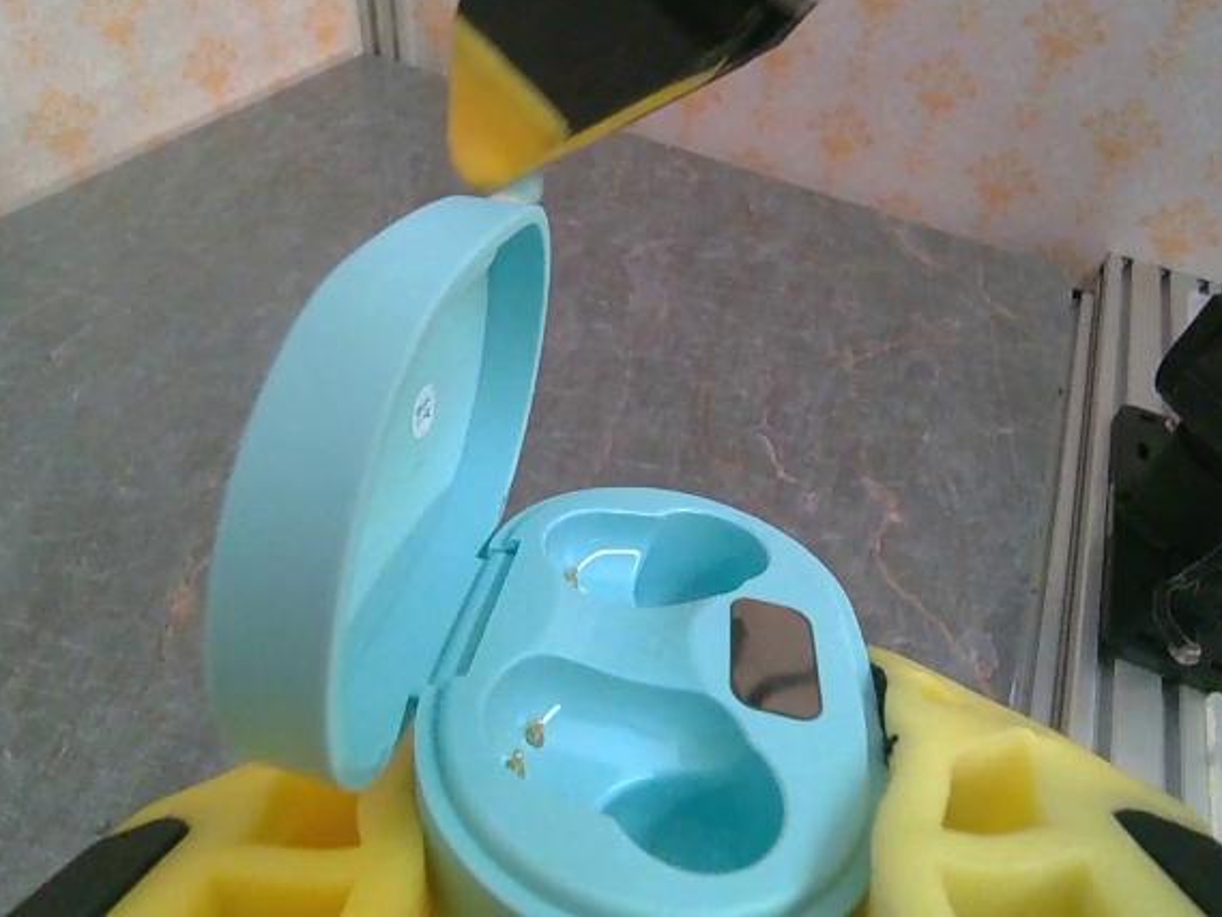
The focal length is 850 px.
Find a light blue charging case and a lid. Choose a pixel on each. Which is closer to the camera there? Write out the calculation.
Light blue charging case: pixel (563, 653), depth ≈ 7.5 cm
Lid: pixel (314, 574), depth ≈ 5.1 cm
Depths: 5.1 < 7.5
Closer: lid
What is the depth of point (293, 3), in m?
0.771
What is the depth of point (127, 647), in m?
0.363
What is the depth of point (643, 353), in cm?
54.4
